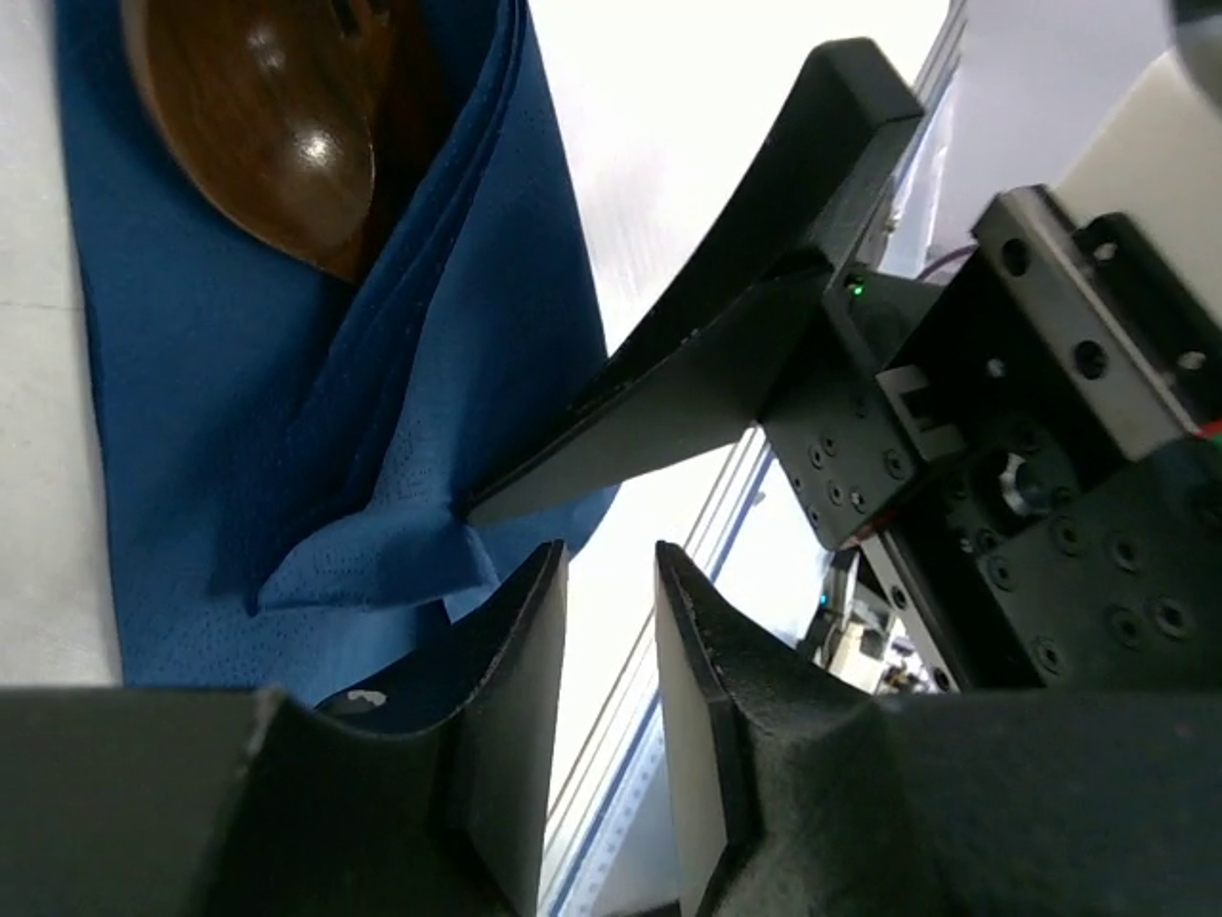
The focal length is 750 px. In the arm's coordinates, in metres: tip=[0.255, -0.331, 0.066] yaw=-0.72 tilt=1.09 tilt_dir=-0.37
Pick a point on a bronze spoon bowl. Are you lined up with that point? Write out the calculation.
Bronze spoon bowl: pixel (247, 134)
Going straight down, the gripper lands at: (387, 493)
Error right in the image ≈ -0.020 m
Error up in the image ≈ 0.079 m
Image right, in the arm's axes = (cos(yaw), sin(yaw)) = (cos(-0.72), sin(-0.72)) = (0.752, -0.659)
Image up, in the arm's axes = (-sin(yaw), cos(yaw)) = (0.659, 0.752)
Move = error right * image right + error up * image up = -0.020 * (0.752, -0.659) + 0.079 * (0.659, 0.752) = (0.037, 0.073) m
New position = tip + move = (0.255, -0.331) + (0.037, 0.073) = (0.292, -0.258) m
Length of the move = sqrt(0.037^2 + 0.073^2) = 0.082 m
Lined up (within 0.02 m)? 0.082 >= 0.02, so no
